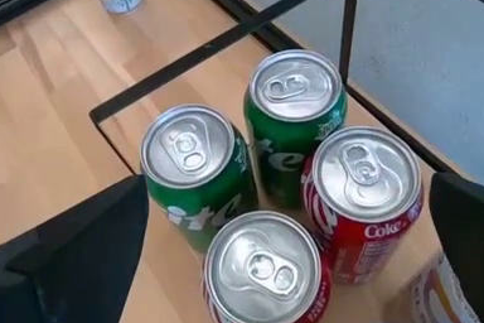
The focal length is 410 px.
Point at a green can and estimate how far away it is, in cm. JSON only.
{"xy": [195, 165], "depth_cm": 22.2}
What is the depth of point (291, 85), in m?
0.25
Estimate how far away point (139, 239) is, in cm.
10.0
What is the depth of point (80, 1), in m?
0.58
